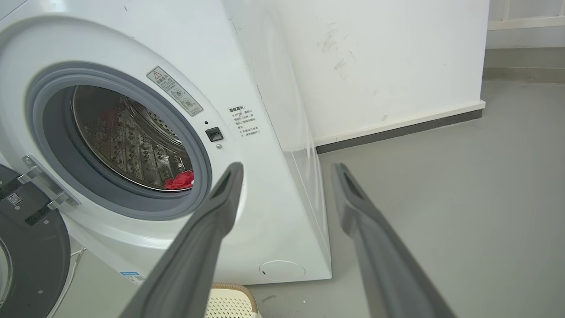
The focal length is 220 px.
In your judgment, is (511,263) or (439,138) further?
(439,138)

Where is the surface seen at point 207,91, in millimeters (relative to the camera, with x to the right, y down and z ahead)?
(-99, -90, 294)

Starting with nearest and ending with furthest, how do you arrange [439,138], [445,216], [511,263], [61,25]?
1. [61,25]
2. [511,263]
3. [445,216]
4. [439,138]

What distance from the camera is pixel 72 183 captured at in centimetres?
45.7

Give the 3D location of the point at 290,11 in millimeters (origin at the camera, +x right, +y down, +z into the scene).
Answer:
(27, -493, 730)

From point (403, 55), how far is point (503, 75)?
687 mm

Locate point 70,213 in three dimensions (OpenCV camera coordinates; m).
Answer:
(-0.495, 0.127, 0.505)

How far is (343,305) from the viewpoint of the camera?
53.3cm

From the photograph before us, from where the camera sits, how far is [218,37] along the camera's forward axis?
0.835 ft

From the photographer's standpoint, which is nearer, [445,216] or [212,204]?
[212,204]

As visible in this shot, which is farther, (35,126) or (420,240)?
(420,240)

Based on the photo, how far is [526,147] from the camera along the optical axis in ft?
2.269

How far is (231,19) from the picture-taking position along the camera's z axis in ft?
0.815

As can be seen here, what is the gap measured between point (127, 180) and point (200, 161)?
309mm

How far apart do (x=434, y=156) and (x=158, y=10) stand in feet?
2.963

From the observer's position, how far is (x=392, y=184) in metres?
0.771

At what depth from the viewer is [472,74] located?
784 mm

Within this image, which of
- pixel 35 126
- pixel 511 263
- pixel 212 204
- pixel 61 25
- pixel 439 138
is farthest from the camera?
pixel 439 138

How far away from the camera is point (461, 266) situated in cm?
50.7

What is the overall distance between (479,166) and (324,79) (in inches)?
23.55

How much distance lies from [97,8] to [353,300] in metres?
0.703

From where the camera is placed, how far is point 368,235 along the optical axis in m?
0.076

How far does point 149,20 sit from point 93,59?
122mm
